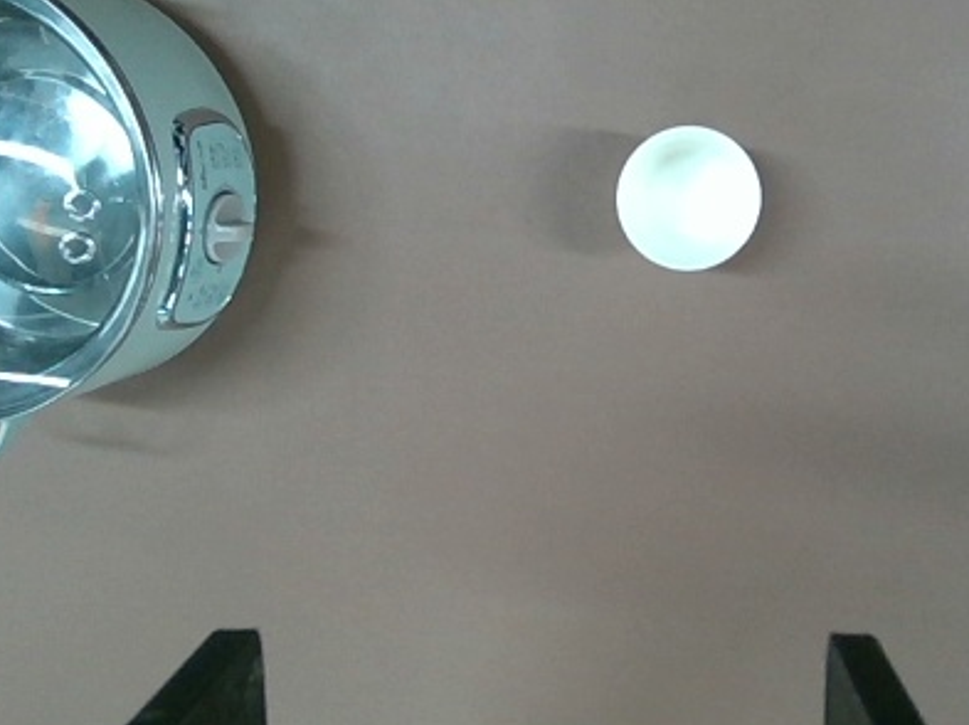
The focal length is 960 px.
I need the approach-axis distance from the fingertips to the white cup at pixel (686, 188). 37.0 cm
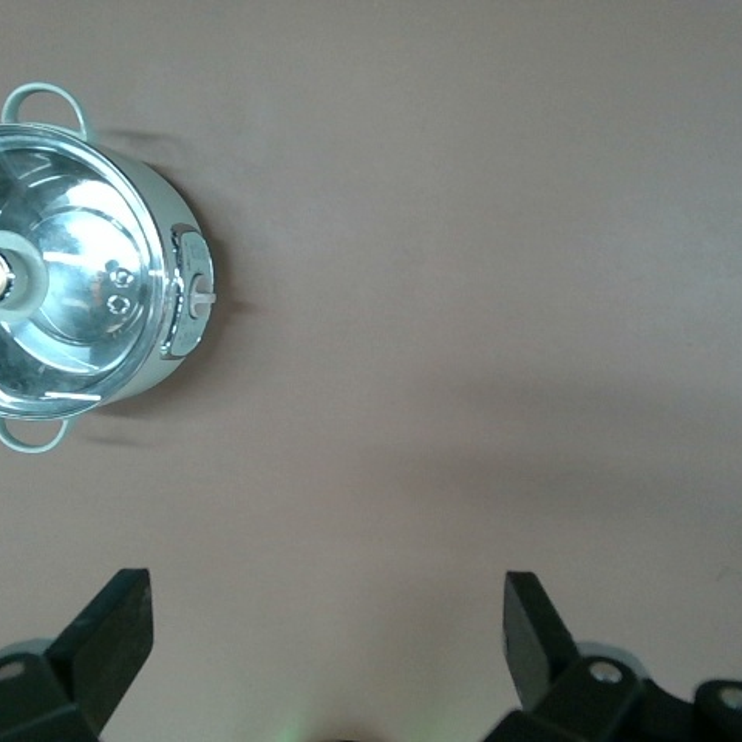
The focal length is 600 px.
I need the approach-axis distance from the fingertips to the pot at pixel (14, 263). 29.0 cm
